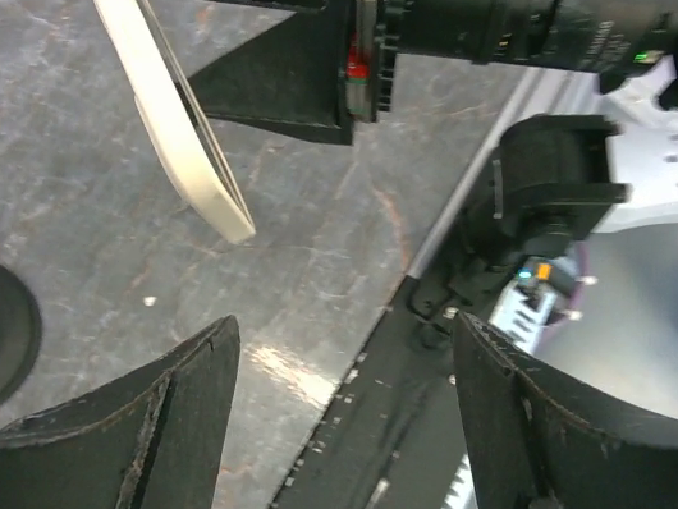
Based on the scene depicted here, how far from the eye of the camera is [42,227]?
1.172 feet

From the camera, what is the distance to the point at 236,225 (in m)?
0.191

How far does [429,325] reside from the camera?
40.5cm

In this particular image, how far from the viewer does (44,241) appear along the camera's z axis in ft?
1.164

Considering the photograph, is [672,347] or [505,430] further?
[672,347]

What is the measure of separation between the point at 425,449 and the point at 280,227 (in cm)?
20.7

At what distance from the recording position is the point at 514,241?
354 millimetres

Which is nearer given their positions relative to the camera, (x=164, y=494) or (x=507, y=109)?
(x=164, y=494)

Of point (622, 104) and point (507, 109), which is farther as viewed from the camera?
point (622, 104)

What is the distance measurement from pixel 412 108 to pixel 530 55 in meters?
0.285

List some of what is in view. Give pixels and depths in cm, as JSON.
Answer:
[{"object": "phone", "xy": [172, 137], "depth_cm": 15.3}]

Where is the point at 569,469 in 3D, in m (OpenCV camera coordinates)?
(0.033, 0.031, 0.070)

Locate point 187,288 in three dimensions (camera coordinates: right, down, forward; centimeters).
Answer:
(-11.1, 2.5, 37.1)

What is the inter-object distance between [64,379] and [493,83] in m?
0.467

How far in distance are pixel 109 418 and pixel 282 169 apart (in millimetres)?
357

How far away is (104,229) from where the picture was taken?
368 mm

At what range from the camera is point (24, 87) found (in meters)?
0.386

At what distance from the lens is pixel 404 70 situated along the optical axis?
491 millimetres
